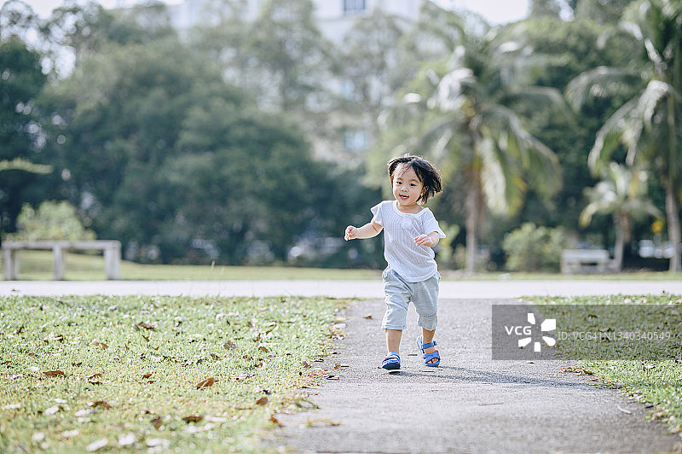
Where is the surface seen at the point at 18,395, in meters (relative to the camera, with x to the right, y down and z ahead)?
(-1.99, 1.04, 4.62)

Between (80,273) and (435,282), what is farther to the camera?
(80,273)

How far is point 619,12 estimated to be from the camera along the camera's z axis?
33531mm

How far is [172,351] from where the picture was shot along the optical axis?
625 cm

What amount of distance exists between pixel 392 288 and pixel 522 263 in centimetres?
2011

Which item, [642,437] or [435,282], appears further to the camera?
[435,282]

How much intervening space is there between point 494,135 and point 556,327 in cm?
1456

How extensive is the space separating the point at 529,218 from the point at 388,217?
77.9 feet

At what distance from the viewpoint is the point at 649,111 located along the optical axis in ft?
61.5

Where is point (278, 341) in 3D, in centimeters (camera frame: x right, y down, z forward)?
(-56, 102, 666)

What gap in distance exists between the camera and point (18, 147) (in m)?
30.1

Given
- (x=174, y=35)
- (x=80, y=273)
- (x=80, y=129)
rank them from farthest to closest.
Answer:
(x=174, y=35), (x=80, y=129), (x=80, y=273)

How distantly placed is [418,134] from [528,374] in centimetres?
1876

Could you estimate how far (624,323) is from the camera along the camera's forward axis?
7.65 m

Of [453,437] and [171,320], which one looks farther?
[171,320]

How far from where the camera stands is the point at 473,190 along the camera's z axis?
22.3 metres

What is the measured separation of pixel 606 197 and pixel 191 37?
25.6 metres

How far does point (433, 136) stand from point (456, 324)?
47.5 feet

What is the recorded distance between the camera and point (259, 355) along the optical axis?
6.08 m

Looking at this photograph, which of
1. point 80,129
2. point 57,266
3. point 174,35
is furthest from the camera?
point 174,35

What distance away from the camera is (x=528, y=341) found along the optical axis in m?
6.76

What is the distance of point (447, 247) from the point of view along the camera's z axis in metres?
29.3

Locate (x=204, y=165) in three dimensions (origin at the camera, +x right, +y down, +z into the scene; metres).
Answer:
(-5.43, -2.45, 29.86)
